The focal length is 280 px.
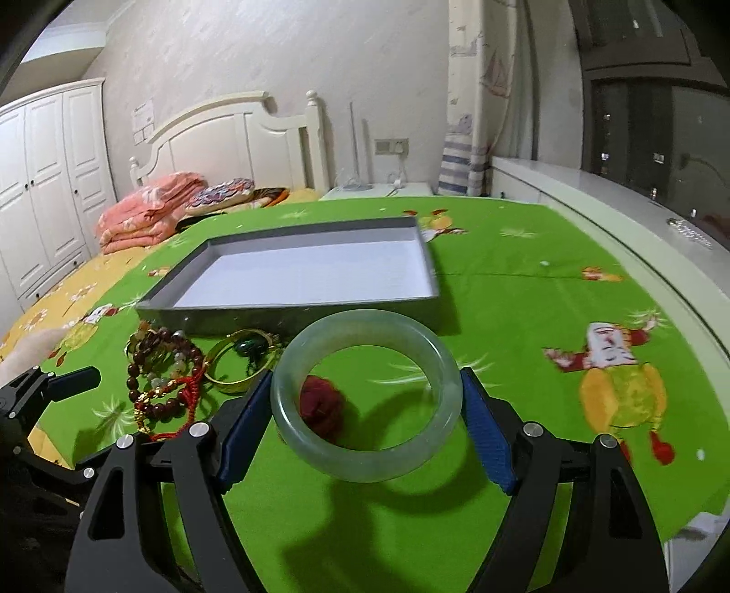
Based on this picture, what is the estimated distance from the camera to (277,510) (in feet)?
0.345

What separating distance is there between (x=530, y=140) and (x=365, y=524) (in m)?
1.106

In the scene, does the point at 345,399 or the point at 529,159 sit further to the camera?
the point at 529,159

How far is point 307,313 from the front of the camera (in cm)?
19.6

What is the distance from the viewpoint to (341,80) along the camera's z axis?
1.095 m

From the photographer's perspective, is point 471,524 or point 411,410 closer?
point 471,524

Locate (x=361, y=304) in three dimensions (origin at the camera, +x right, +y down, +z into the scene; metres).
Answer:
(-0.004, 0.002, 0.188)

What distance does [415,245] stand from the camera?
0.316 metres

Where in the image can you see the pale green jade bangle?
(366, 396)

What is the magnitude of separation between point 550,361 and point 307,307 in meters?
0.175

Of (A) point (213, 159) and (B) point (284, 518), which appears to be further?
(A) point (213, 159)

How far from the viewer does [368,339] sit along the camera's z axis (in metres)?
0.124

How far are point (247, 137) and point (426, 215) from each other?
4.523ft

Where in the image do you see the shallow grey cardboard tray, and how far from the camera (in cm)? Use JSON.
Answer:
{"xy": [301, 274], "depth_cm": 28.9}

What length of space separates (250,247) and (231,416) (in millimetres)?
314

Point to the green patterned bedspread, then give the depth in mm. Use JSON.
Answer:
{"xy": [525, 310], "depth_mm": 212}

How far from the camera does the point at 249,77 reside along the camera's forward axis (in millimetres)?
1089

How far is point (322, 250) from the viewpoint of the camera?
1.090ft

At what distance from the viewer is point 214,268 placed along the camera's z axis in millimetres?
328

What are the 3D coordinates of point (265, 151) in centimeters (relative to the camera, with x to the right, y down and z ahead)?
(-55.9, -82.6, 132.0)
